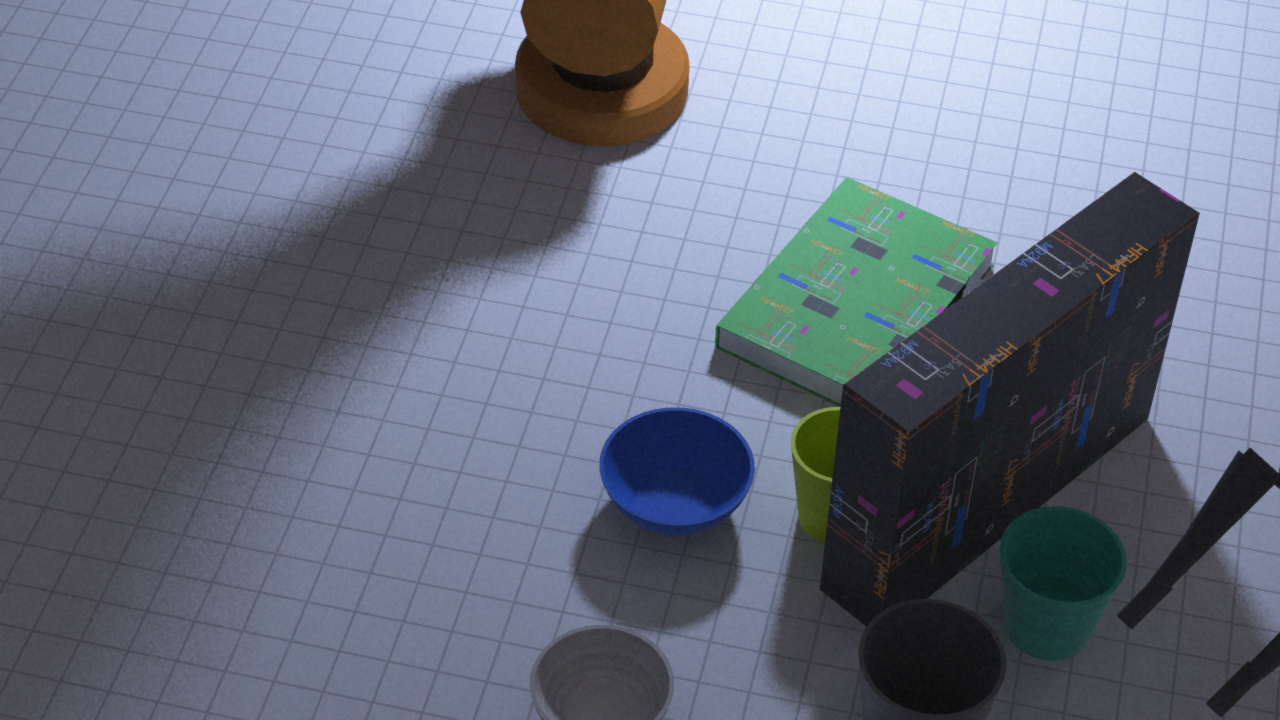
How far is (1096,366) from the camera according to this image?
1650mm

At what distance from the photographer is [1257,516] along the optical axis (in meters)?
1.720

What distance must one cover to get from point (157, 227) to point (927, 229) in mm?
592

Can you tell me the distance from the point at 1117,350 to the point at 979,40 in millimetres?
488

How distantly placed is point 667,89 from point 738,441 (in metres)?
0.377

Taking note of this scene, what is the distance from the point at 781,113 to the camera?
2.003 meters

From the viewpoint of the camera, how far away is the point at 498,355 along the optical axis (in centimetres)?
181.3

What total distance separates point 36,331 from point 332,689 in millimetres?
403

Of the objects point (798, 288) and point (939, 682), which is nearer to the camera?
point (939, 682)

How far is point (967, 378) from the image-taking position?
1523 mm

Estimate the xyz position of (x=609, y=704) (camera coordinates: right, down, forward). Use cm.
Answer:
(-2.0, 22.3, 159.7)

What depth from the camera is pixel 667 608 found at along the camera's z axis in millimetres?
1656

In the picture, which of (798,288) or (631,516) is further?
(798,288)

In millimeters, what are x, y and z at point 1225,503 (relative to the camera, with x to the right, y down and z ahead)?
(345, 85, 1451)

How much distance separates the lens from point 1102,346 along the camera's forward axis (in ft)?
5.373

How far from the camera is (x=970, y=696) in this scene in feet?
5.075

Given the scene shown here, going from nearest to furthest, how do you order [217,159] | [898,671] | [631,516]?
[898,671], [631,516], [217,159]
